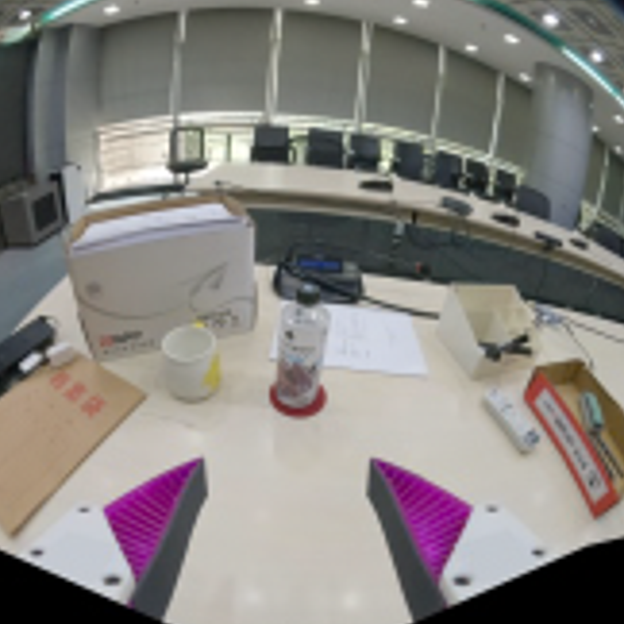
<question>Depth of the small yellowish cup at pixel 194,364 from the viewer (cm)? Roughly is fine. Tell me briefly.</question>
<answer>45 cm.</answer>
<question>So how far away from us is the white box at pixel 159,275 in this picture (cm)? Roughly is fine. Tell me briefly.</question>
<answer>Somewhere near 49 cm.</answer>
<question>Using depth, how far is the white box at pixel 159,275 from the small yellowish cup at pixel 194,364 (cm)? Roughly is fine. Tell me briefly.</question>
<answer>The distance is about 16 cm.</answer>
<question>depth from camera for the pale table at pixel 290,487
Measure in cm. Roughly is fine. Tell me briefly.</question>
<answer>I'd estimate 39 cm.</answer>
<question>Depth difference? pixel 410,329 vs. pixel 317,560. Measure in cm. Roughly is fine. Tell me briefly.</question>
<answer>41 cm farther.</answer>
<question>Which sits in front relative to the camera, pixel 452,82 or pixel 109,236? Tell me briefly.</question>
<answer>It looks like pixel 109,236 is nearer.</answer>
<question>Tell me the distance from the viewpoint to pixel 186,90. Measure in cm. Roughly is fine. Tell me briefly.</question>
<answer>Around 385 cm.</answer>
